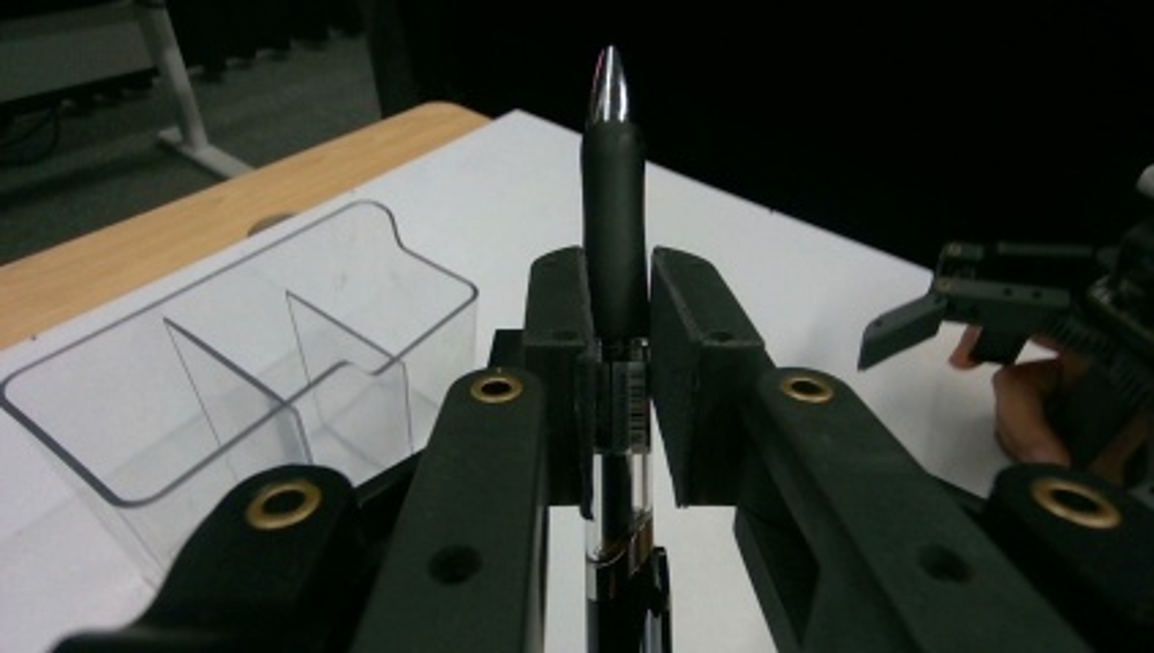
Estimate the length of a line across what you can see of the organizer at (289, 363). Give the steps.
Real size: about 13.0 cm
Edges: (80, 484), (463, 278)
Size in the image = sqrt((463 - 80)^2 + (484 - 278)^2) = 435 px
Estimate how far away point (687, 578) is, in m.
0.244
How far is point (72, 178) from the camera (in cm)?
149.9
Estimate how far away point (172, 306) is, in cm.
18.1
